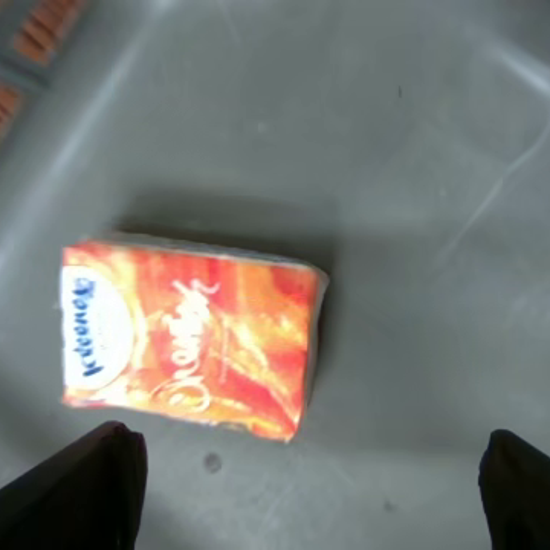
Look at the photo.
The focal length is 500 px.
Input: how much do i slide the jaws over and up or down so they're lined up on the snack bag at (190, 315)
Give it in mm.
Output: 33 left and 0 up
Input: What's the left-right separation from the fingertips to the white label at (98, 327) (mm)?
Output: 61 left
Input: how far ahead of the gripper tips is the snack bag at (190, 315) along its axis
Give it in mm. Leave out the unit.
Output: 51
Input: How much reach is still needed along the approach axis to get level with the white label at (98, 327) (mm)? Leave out the unit.
Output: 52
